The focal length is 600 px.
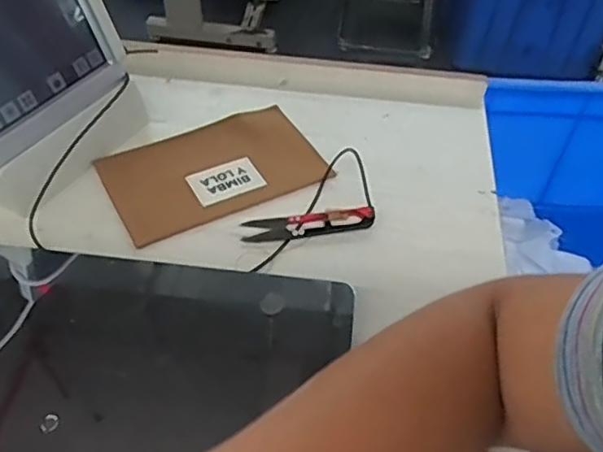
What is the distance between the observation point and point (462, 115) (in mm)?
586

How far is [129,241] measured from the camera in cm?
46.0

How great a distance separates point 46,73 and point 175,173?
12.8 centimetres

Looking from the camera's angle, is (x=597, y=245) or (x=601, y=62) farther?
(x=601, y=62)

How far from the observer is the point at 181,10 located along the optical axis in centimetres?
207.6

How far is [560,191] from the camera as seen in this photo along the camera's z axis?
807 millimetres

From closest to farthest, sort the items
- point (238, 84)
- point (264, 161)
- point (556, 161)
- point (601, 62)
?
point (264, 161) → point (238, 84) → point (556, 161) → point (601, 62)

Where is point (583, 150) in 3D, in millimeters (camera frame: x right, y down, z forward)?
(357, -95, 755)

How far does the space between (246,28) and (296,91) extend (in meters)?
1.592

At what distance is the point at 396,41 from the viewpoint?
2115mm

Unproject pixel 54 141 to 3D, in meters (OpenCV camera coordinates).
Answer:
(-0.200, -0.068, 0.486)

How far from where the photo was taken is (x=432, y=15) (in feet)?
6.681

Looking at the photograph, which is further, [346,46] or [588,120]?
[346,46]

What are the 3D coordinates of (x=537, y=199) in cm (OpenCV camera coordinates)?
(32.4, -3.6, 82.0)

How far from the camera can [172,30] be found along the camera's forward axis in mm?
2141

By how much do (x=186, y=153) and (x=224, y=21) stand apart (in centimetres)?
171.3

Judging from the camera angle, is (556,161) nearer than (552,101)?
No

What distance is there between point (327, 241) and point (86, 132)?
0.225m

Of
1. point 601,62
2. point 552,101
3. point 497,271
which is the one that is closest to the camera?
point 497,271

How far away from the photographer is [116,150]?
0.532 meters

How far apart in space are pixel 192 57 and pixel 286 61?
0.319ft

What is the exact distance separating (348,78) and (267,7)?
70.53 inches

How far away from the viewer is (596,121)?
2.344 ft
